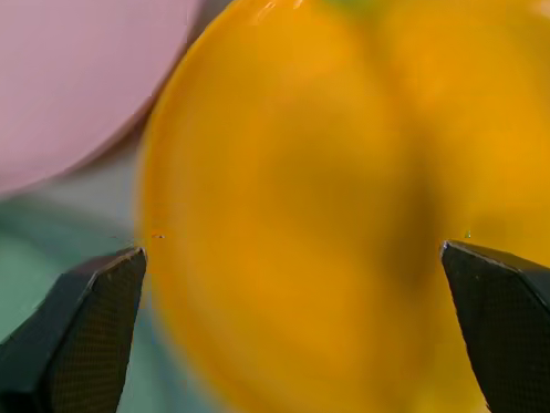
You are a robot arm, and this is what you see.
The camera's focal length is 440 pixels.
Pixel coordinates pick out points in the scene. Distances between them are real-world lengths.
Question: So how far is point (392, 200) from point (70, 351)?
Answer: 0.128 metres

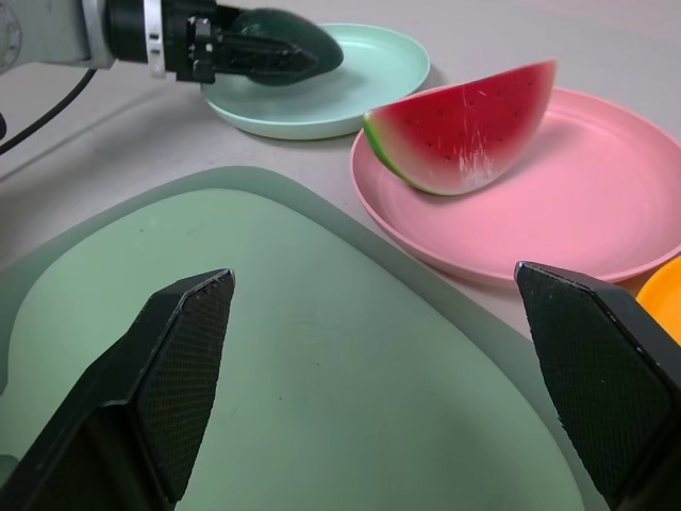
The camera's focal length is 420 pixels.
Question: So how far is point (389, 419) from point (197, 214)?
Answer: 0.177 metres

